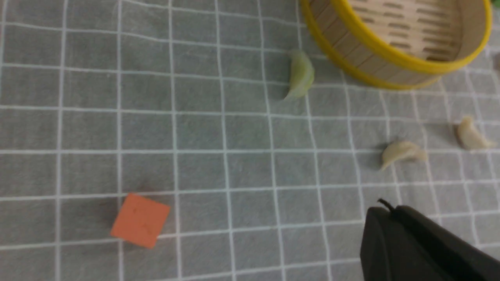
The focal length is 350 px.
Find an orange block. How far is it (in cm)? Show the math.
Pixel: (143, 214)
Opposite edges: (132, 242), (148, 199)
Size in pixels = √((148 - 132)² + (242 - 199)²) = 46 px
Real size ≈ 3.4 cm
Depth = focal length · real size / size in pixels = 350 · 3.4 / 46 = 25.9 cm
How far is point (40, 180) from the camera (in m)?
0.290
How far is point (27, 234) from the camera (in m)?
0.280
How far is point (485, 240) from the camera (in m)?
0.407
